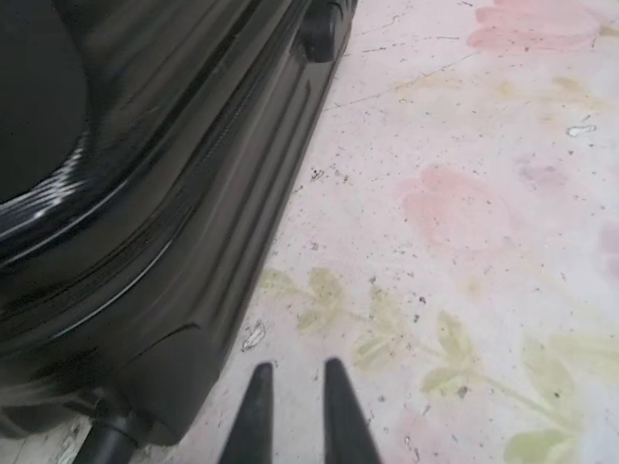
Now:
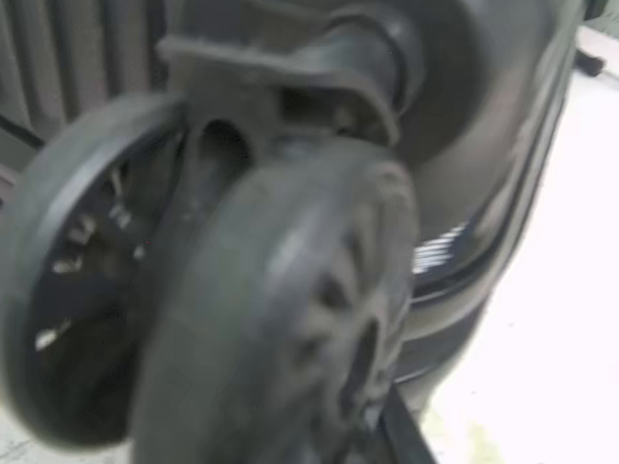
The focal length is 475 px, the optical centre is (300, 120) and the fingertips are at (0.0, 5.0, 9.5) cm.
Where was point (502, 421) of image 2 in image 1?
[340, 259]
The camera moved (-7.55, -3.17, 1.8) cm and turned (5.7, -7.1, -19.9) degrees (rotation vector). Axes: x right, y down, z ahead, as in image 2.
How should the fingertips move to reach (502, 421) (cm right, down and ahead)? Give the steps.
Match in image 1: (340, 259)
Lens distortion: small
With the camera's turn undone = (340, 259) rotated by (-5.7, 7.1, 19.9) degrees = (341, 329)
Disparity in x = 341 − 502 = -161 px
Pixels from centre = 341 − 300 = 41 px
Depth = (focal length × move right − pixels from centre × move ahead) / disparity = (475 × (-7.55) − 41 × 1.8) / (-161) = (-3586.25 − 73.8) / (-161) = -3660.05 / (-161) = 22.7 cm
Right of the camera ≈ 9.7 cm
Down from the camera ≈ 13.5 cm
Offset = (right, down, depth) − fingertips = (9.7, 13.5, 22.7) − (0.0, 5.0, 9.5) = (9.7, 8.5, 13.2) cm
Between the fingers? no
